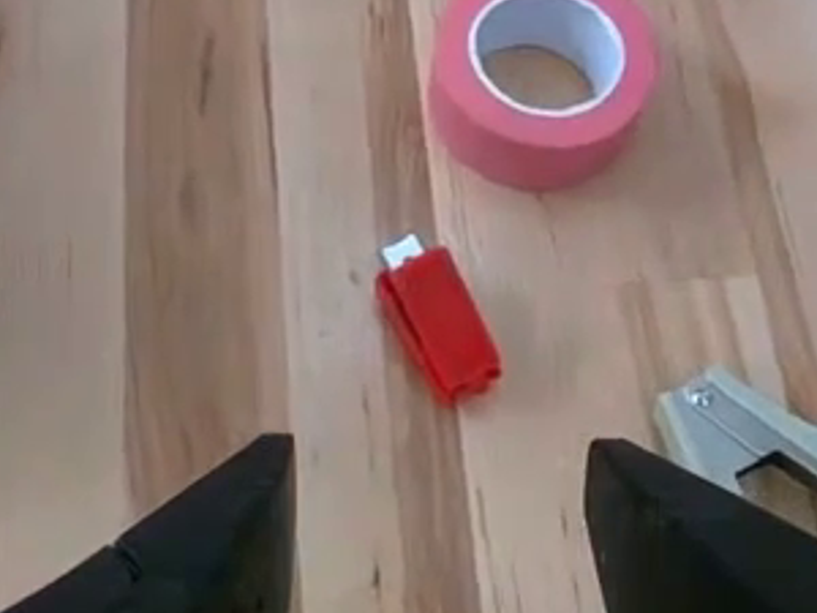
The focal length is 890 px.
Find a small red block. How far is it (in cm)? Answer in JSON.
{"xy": [439, 328], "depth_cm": 22.3}
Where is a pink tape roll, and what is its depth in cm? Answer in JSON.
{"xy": [548, 72], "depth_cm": 26.8}
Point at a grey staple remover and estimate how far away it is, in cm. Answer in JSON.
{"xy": [782, 434], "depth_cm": 21.3}
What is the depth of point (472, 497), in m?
0.228
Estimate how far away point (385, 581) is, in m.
0.222
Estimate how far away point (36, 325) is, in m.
0.243
